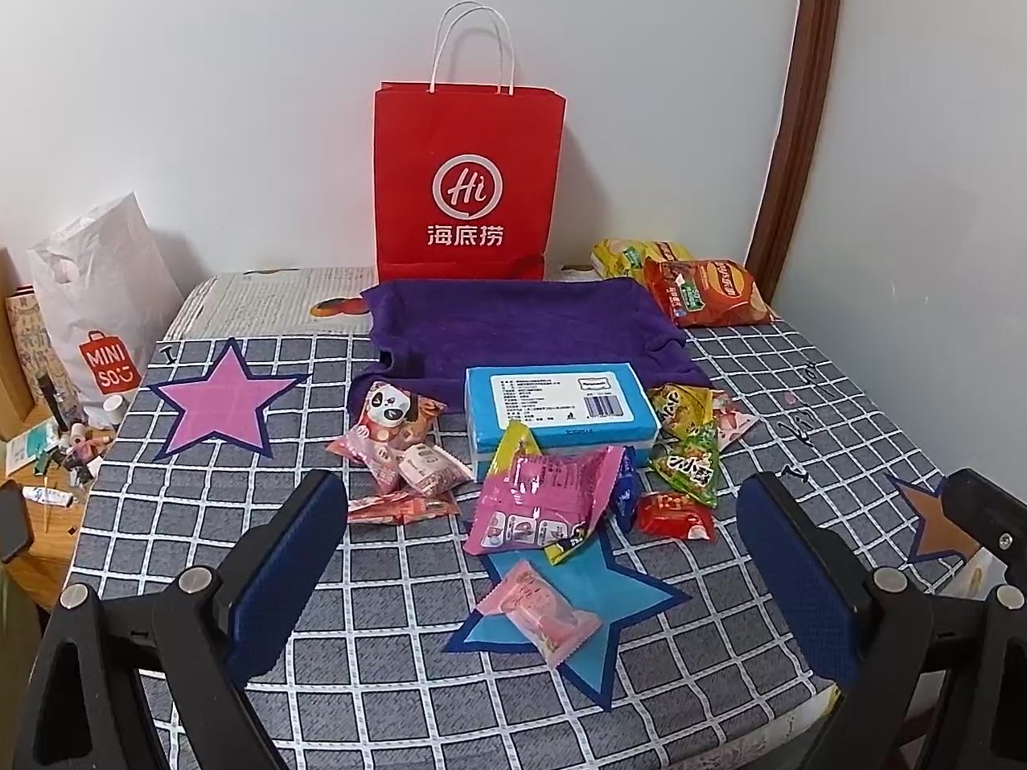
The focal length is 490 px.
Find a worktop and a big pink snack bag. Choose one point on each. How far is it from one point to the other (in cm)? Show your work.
Worktop: at (791, 389), depth ≈ 56.7 cm
Big pink snack bag: at (543, 494), depth ≈ 33.1 cm
Difference in the image plane ≈ 31.8 cm
Depth difference = 56.7 - 33.1 = 23.6 cm
Distance = sqrt(difference in the image plane^2 + depth difference^2) = sqrt(31.8^2 + 23.6^2) = 39.6 cm
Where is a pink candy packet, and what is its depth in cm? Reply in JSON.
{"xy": [538, 614], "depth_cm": 28.7}
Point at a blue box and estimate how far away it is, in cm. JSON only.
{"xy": [561, 410], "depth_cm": 40.5}
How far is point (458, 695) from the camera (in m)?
0.24
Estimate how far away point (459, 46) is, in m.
0.58
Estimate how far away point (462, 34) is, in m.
0.57
